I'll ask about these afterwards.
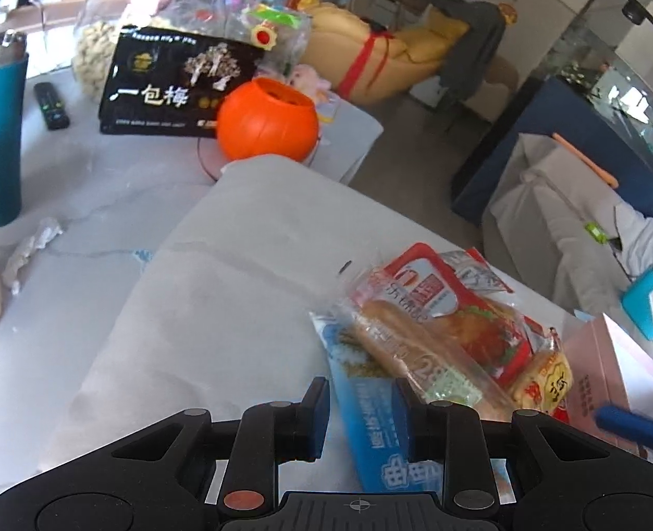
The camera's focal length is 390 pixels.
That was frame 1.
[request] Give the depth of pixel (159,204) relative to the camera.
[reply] It's roughly 43.6 centimetres from the lens.
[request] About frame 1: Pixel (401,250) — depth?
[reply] It's roughly 36.5 centimetres from the lens.
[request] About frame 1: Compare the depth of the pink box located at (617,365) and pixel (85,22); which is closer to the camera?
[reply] The pink box located at (617,365) is closest.
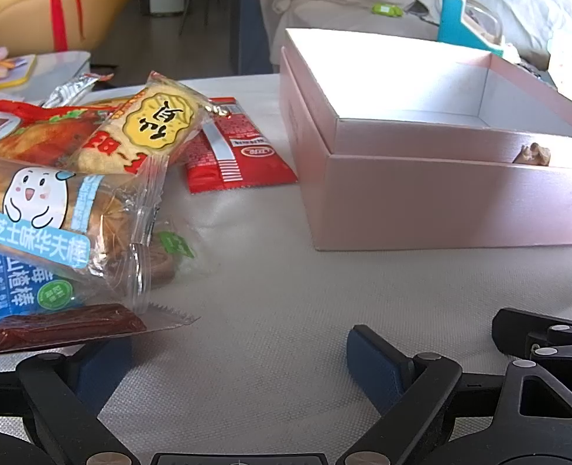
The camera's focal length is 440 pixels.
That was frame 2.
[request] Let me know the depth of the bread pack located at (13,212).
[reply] About 14.5 centimetres.
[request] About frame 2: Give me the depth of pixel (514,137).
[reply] Approximately 18.5 centimetres.
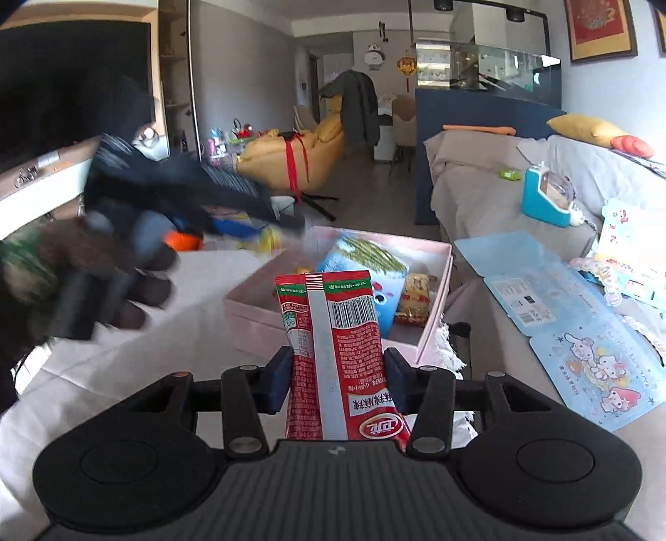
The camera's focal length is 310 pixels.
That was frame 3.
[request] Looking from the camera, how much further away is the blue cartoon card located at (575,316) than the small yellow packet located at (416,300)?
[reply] Around 8.6 centimetres, I think.
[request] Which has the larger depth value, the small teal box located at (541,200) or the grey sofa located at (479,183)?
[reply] That's the grey sofa.
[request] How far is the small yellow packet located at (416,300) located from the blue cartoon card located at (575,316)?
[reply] That's roughly 34.4 centimetres.
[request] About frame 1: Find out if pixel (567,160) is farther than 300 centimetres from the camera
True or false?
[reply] false
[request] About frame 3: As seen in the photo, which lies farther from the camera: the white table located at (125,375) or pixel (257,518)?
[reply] The white table located at (125,375) sits farther back.
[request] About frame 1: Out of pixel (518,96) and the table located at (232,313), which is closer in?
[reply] I'd say the table located at (232,313).
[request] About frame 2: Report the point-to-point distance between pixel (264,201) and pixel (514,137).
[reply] It comes to 13.6 centimetres.
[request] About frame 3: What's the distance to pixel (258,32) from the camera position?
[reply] I'd estimate 317.0 centimetres.
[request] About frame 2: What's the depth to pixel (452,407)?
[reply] Somewhere near 8.7 centimetres.
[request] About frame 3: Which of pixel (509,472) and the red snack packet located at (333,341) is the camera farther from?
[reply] Looks like the red snack packet located at (333,341).
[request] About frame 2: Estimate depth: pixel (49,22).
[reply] Roughly 138.0 centimetres from the viewpoint.
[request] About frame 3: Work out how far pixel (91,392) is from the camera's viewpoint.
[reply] About 25.6 centimetres from the camera.
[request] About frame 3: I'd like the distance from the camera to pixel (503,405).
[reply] The depth is 6.7 centimetres.
